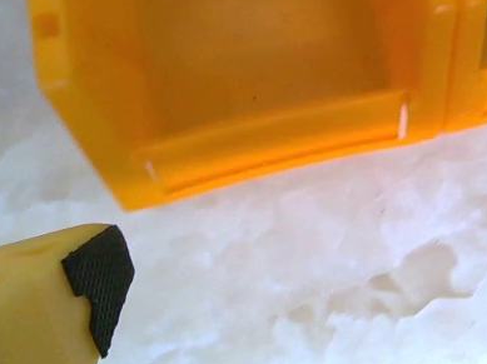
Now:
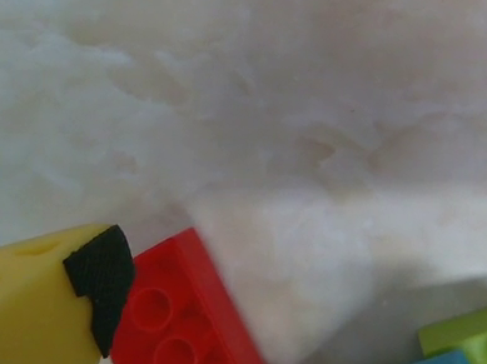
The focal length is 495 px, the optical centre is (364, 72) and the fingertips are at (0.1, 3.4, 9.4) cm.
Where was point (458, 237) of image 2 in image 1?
out of view
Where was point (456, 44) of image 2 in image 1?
[184, 282]
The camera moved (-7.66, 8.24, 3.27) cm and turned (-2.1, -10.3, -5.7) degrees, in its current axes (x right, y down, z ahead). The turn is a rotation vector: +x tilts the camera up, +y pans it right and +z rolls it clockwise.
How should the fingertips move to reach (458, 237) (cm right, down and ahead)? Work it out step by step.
In image 1: out of view, so can't triangulate
Estimated depth ≈ 17.0 cm
Right of the camera = (x - centre x) × depth / focal length = (458 - 364) × 17.0 / 495 = 3.2 cm
Down from the camera = (y - centre y) × depth / focal length = (237 - 72) × 17.0 / 495 = 5.7 cm
From the fingertips = (right, down, depth) - fingertips = (3.2, 5.7, 17.0) - (0.1, 3.4, 9.4) = (3.1, 2.3, 7.6) cm
Would the fingertips close on that exact spot? no
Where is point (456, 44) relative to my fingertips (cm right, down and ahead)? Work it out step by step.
In image 1: (184, 282)
Lens distortion: small
Without the rotation = (184, 282) rotated by (2.1, 10.3, 5.7) degrees = (264, 238)
Parallax in y = 238 - 44 = 194 px
Pixels from centre = 238 - 72 = 166 px
Depth = (focal length × move down - pixels from centre × move ahead) / parallax = (495 × 8.24 - 166 × 3.27) / 194 = (4078.8 - 542.82) / 194 = 3535.98 / 194 = 18.2 cm
Right of the camera = (x - centre x) × depth / focal length = (456 - 364) × 18.2 / 495 = 3.4 cm
Down from the camera = (y - centre y) × depth / focal length = (44 - 72) × 18.2 / 495 = -1.0 cm
From the fingertips = (right, down, depth) - fingertips = (3.4, -1.0, 18.2) - (0.1, 3.4, 9.4) = (3.3, -4.4, 8.8) cm
Would the fingertips close on that exact spot? no
